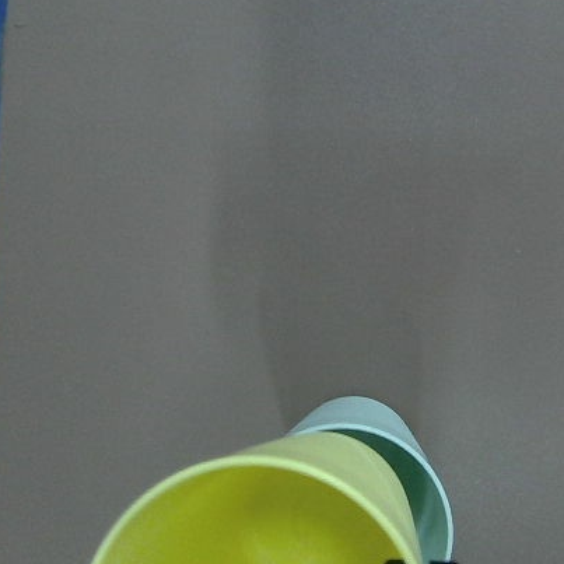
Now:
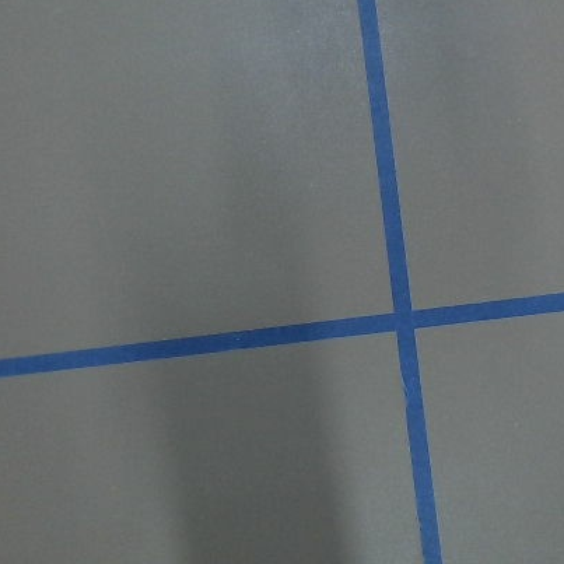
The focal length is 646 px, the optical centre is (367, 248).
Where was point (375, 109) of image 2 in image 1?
out of view
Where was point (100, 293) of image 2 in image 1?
out of view
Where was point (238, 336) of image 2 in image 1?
out of view
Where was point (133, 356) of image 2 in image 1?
out of view
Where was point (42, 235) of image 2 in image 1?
out of view
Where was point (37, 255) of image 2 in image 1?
out of view
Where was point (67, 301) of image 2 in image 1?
out of view
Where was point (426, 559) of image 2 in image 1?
out of view
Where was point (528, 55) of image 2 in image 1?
out of view
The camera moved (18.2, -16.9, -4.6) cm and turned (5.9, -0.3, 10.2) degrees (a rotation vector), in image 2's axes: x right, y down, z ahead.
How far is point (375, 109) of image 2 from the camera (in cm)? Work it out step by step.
In image 1: out of view, so can't triangulate
Depth ≈ 36.7 cm
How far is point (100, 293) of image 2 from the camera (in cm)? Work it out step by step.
In image 1: out of view, so can't triangulate
Depth ≈ 36.5 cm
